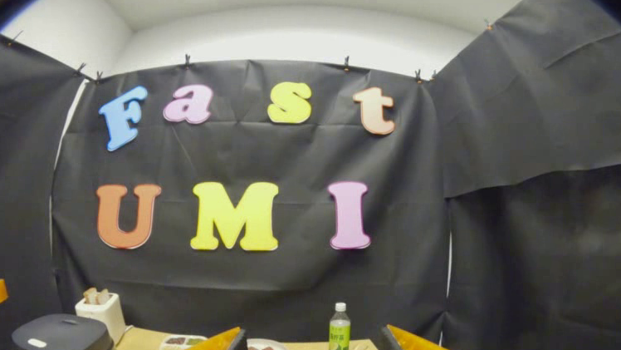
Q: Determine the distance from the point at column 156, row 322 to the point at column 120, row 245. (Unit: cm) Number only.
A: 38.1
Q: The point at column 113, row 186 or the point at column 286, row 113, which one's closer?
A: point at column 113, row 186
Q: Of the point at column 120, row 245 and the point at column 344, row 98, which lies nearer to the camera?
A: point at column 120, row 245
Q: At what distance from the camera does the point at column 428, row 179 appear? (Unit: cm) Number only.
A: 112.9
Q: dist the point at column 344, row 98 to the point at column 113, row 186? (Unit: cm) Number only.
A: 115.5
